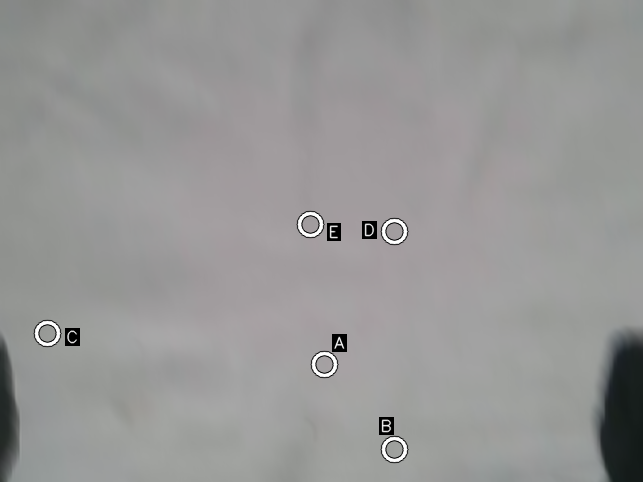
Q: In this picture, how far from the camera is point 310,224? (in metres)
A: The estimated depth of point 310,224 from the camera is 0.175 metres.
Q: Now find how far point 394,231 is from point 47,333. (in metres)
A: Taking depth into account, point 47,333 and point 394,231 are 0.087 metres apart.
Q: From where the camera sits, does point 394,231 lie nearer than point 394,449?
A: Yes
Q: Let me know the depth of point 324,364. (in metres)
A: The depth of point 324,364 is 0.193 metres.
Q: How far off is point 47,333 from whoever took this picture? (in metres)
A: Along the camera's viewing axis, point 47,333 is 0.184 metres out.
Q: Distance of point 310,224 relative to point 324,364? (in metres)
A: As the crow flies, point 324,364 to point 310,224 is 0.039 metres.
